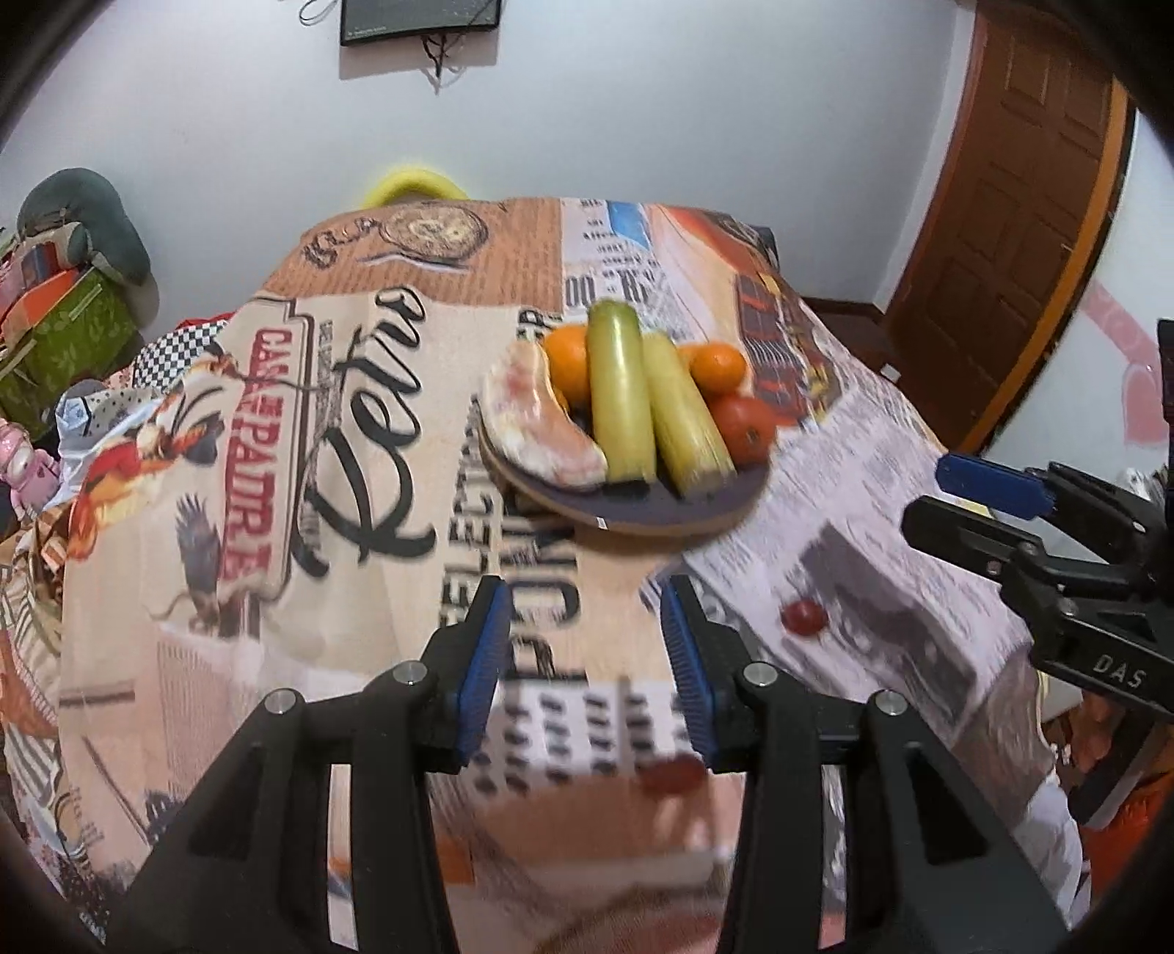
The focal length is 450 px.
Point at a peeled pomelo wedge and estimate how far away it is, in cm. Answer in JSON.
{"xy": [532, 432], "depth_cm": 24.8}
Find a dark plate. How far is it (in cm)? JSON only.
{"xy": [625, 508], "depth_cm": 24.8}
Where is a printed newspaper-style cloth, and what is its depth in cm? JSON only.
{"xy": [307, 508], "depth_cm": 22.3}
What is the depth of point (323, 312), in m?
0.35
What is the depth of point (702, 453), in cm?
24.7
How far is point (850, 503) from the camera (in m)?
0.29
